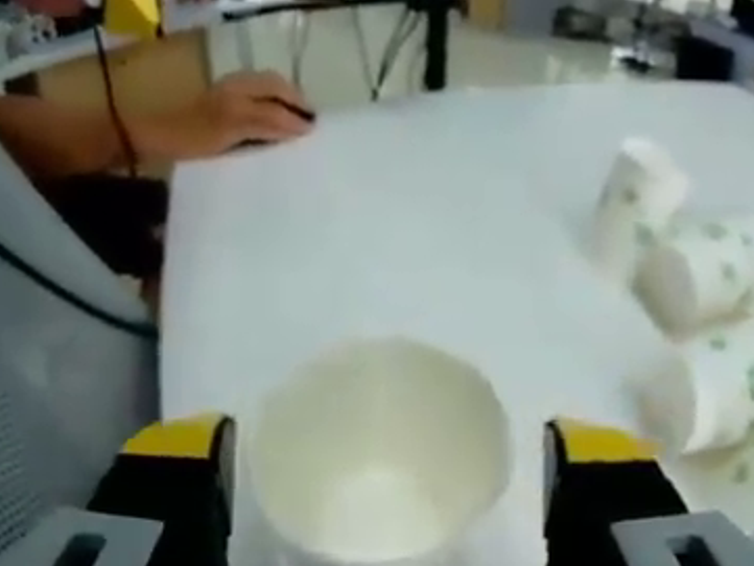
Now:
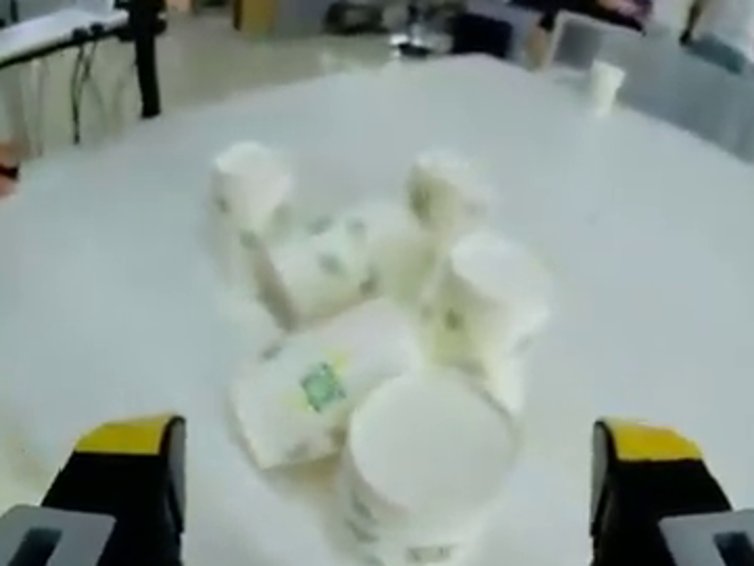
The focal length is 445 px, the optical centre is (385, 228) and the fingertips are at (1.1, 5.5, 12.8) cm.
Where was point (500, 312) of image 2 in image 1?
out of view
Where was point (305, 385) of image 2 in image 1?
[750, 375]
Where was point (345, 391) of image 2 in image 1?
out of view
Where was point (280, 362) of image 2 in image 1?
[728, 351]
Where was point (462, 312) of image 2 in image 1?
out of view
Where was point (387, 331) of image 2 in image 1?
out of view
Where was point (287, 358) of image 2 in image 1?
[733, 348]
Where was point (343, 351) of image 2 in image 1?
out of view
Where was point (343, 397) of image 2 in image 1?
out of view
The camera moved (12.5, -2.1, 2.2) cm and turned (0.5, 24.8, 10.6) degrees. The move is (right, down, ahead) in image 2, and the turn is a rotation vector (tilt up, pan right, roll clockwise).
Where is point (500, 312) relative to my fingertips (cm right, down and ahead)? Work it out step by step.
In image 1: out of view, so can't triangulate
Depth by eye ≈ 18.4 cm
Right of the camera ≈ 4.9 cm
Down from the camera ≈ 3.6 cm
Offset = (right, down, depth) - fingertips = (4.9, 3.6, 18.4) - (1.1, 5.5, 12.8) = (3.8, -1.9, 5.6) cm
Is that point where the fingertips would close? no
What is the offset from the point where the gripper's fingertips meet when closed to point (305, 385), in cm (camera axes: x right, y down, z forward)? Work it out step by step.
In image 1: (750, 375)
Lens distortion: too large to triangulate
Depth by eye ≈ 16.6 cm
Right of the camera ≈ -3.1 cm
Down from the camera ≈ 6.2 cm
Offset = (right, down, depth) - fingertips = (-3.1, 6.2, 16.6) - (1.1, 5.5, 12.8) = (-4.2, 0.7, 3.8) cm
Is that point where the fingertips would close? no
